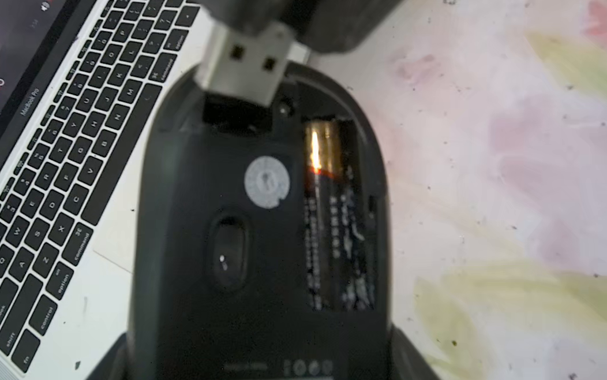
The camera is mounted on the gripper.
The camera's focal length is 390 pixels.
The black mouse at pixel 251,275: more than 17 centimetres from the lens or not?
no
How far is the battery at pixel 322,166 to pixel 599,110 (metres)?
0.149 metres
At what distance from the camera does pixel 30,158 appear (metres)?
0.264 metres
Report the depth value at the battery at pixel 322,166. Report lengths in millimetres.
93 millimetres
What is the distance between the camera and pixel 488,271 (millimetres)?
174 millimetres
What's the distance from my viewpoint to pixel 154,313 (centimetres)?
7.2 centimetres
